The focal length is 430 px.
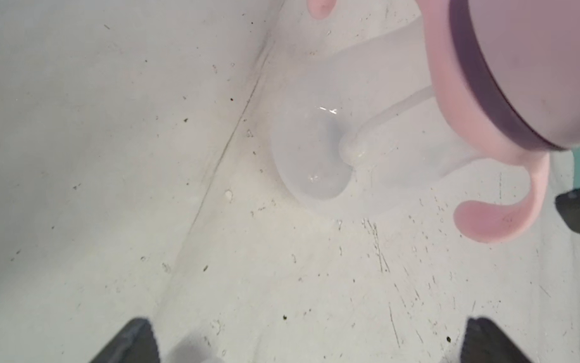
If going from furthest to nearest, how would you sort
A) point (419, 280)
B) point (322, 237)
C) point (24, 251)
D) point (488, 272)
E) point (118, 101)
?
point (488, 272)
point (419, 280)
point (322, 237)
point (118, 101)
point (24, 251)

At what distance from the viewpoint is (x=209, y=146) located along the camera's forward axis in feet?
0.716

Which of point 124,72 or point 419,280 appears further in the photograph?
point 419,280

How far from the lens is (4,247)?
171 mm

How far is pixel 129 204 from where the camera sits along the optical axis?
7.67 inches

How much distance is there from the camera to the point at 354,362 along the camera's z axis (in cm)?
23.5

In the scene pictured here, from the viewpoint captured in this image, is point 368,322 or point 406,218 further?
point 406,218

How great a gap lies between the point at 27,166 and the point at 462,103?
0.545 ft

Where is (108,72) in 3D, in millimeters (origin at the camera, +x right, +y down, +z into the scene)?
(-84, -48, 200)

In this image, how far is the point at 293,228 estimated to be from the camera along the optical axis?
0.233 m

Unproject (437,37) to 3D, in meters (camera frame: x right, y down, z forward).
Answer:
(0.047, -0.043, 0.129)

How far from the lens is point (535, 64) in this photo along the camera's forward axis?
111 millimetres

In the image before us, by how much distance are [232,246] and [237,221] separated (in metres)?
0.011

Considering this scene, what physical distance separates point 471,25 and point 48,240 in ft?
0.558

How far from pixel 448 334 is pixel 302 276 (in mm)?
107

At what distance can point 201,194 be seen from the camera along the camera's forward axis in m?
0.211

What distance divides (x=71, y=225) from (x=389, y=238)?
0.553 ft

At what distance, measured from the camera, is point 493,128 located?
0.128m

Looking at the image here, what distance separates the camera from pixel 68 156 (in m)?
0.186

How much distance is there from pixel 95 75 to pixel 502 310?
0.941ft

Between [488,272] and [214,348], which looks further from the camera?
[488,272]

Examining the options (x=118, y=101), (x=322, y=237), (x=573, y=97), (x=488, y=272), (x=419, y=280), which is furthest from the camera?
(x=488, y=272)

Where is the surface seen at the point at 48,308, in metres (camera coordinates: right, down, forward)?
(-0.088, 0.042, 0.175)
